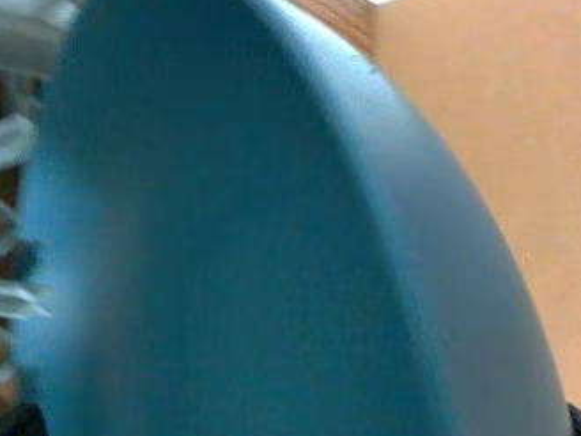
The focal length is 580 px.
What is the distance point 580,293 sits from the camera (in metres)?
0.401

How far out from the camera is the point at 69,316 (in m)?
0.198

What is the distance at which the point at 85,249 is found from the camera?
0.194m

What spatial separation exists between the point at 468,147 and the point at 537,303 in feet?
0.425

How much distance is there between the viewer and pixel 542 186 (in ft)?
1.376

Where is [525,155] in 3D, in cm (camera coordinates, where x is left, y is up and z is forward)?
(-17.3, 4.6, 42.9)

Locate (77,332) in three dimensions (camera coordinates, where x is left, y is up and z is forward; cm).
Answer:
(7.5, -4.0, 19.8)

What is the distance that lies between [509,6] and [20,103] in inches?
14.06

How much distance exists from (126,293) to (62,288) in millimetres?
25

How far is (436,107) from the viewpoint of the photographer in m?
0.476

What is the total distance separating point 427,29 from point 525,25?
0.081m

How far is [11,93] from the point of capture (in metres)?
0.253

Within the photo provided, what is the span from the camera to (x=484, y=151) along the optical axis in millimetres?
449

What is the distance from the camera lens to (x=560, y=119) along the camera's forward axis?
414mm

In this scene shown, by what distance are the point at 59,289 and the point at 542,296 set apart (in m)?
0.345

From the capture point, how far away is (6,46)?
22.8 cm

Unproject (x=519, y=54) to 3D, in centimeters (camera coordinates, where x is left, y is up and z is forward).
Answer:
(-17.0, 12.1, 43.3)
